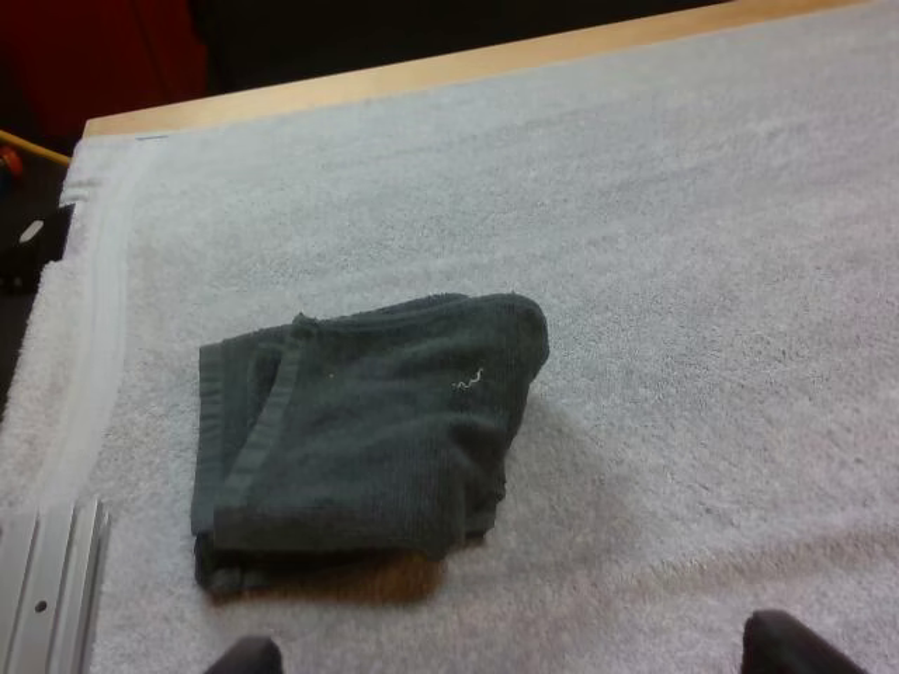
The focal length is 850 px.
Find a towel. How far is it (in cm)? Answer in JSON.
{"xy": [357, 434], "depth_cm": 42.4}
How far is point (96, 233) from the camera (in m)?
0.610
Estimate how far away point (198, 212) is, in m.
0.612
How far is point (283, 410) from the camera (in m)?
0.441
